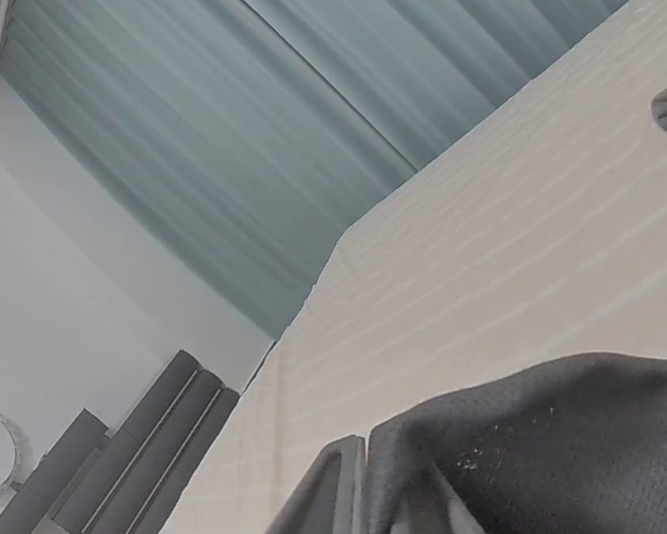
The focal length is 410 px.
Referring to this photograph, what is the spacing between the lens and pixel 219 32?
161.8 centimetres

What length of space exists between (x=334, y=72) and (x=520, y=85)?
0.740 m

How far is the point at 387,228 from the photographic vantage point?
118.1 cm

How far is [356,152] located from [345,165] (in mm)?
90

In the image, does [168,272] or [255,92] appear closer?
[255,92]

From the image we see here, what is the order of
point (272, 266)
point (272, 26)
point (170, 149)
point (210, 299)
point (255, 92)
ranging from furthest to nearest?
point (210, 299) → point (272, 266) → point (170, 149) → point (255, 92) → point (272, 26)

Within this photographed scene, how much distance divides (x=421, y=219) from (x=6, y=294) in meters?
2.562

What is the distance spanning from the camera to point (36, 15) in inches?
74.99

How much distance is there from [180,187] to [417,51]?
1.526m

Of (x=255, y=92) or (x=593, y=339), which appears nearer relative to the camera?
(x=593, y=339)

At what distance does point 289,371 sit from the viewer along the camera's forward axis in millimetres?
932

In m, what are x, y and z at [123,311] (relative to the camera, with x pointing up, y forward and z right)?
(-0.289, 2.383, -1.287)

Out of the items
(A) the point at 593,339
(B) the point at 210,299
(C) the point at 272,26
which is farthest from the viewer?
(B) the point at 210,299

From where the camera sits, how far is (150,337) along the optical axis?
2.489 m

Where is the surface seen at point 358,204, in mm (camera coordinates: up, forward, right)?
(294, 1902, 116)

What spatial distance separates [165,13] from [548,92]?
171.1 cm

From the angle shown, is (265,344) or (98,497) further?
(265,344)

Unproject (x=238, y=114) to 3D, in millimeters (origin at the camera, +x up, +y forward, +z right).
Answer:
(714, 1839, -456)

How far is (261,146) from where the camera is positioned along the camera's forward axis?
1905 mm

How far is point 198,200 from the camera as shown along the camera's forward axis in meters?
2.274

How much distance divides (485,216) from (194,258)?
2.255m

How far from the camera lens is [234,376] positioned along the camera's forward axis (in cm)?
256.1

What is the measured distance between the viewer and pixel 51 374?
7.110ft
